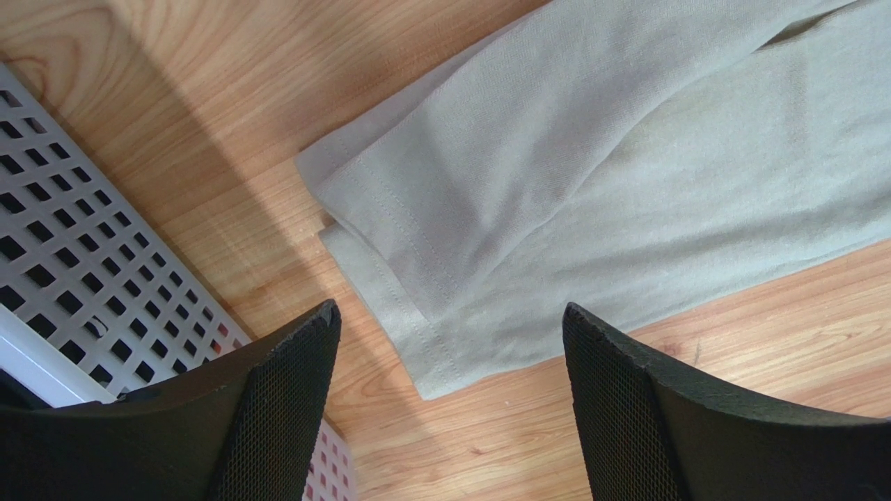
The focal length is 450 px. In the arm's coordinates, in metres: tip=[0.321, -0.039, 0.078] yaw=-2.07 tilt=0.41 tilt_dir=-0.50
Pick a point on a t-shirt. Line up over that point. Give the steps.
T-shirt: at (587, 177)
Where the gripper would land: (450, 228)
Error right in the picture: about 0.060 m
Error up in the picture: about 0.025 m
Picture right, in the arm's axes = (cos(yaw), sin(yaw)) = (cos(-2.07), sin(-2.07)) = (-0.479, -0.878)
Picture up, in the arm's axes = (-sin(yaw), cos(yaw)) = (0.878, -0.479)
Move = error right * picture right + error up * picture up = 0.060 * (-0.479, -0.878) + 0.025 * (0.878, -0.479) = (-0.007, -0.065) m
Target = tip + move = (0.321, -0.039) + (-0.007, -0.065) = (0.314, -0.104) m
Distance to move = sqrt((-0.007)^2 + (-0.065)^2) = 0.065 m
Lined up already (within 0.02 m)? 0.065 >= 0.02, so no
